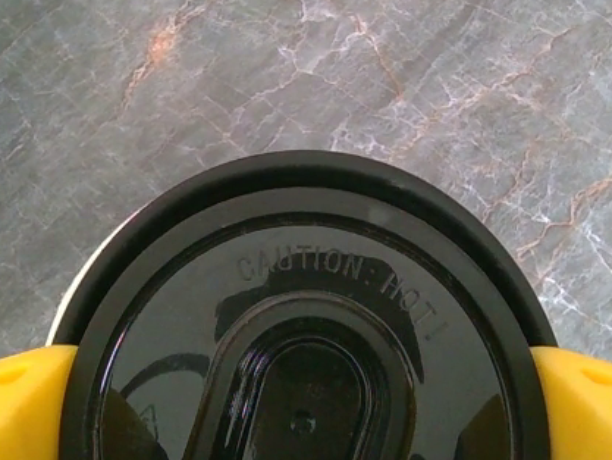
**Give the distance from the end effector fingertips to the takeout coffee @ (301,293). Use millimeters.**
17 mm.

